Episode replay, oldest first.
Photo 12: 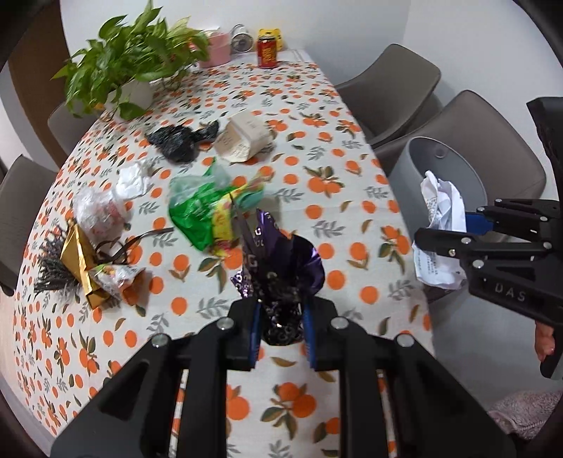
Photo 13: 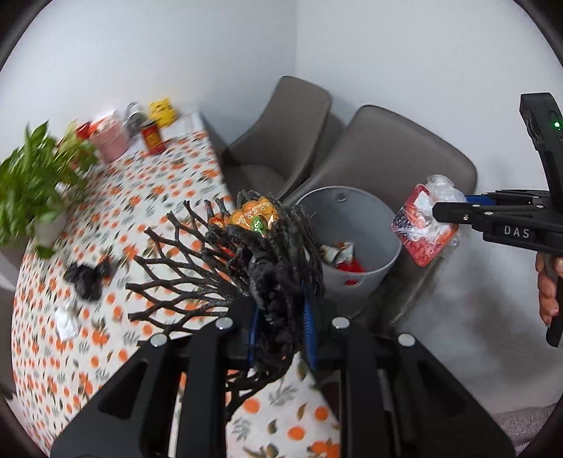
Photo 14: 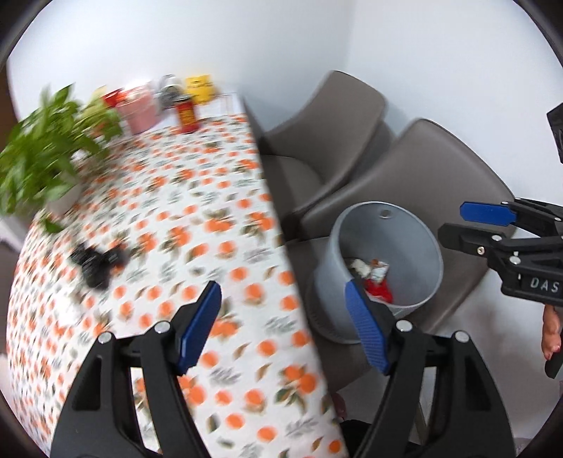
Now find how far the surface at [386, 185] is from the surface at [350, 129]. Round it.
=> 21 cm
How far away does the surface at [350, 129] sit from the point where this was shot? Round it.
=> 59 cm
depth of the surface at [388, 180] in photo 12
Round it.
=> 43 cm
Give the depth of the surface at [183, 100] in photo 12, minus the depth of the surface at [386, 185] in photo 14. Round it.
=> -10 cm
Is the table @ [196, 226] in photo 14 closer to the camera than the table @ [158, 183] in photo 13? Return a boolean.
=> true
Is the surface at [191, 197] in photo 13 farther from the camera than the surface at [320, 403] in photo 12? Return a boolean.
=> true
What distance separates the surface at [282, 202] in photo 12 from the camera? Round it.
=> 27 cm
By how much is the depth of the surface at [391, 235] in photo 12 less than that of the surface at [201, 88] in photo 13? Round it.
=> 52 cm
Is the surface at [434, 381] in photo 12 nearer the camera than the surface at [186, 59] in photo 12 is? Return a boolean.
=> true
